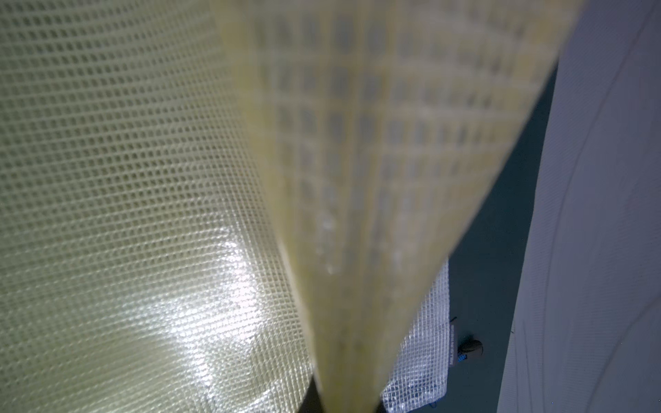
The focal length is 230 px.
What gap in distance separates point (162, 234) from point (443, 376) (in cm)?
21.4

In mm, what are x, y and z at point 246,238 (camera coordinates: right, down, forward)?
(-37, 13, 100)

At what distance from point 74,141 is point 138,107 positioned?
0.89 inches

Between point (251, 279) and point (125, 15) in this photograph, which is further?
point (251, 279)

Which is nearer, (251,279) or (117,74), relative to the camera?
(117,74)

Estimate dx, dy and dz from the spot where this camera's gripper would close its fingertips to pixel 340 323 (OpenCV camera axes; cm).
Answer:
(0.0, 0.6, 2.4)

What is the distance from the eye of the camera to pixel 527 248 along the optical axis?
183mm

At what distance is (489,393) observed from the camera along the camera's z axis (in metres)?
0.22

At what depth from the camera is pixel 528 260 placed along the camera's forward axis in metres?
0.19

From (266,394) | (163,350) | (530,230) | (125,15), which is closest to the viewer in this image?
(125,15)

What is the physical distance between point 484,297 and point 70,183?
0.24m

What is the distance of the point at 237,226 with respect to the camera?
9.7 centimetres

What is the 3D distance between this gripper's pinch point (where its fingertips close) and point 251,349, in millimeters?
52

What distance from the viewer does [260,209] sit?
0.10 meters

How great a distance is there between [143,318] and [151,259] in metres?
0.02

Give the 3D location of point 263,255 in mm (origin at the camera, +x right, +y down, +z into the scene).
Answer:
(-31, 21, 105)

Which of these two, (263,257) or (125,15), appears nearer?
(125,15)

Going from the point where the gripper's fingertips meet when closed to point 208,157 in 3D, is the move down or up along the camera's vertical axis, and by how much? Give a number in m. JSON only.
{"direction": "up", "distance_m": 0.068}

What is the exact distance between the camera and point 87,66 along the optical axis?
73mm

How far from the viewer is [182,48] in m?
0.08

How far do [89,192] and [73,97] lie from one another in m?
0.03

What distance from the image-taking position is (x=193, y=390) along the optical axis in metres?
0.11

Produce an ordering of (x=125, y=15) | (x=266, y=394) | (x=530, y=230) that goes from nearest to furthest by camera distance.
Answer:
(x=125, y=15) → (x=266, y=394) → (x=530, y=230)

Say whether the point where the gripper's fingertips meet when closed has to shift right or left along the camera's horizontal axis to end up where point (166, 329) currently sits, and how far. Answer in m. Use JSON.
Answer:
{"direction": "left", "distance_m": 0.073}

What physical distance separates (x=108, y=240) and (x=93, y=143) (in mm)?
32

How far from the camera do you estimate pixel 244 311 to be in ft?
0.35

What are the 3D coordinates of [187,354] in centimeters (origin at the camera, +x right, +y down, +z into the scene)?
(-6.3, 6.0, 10.0)
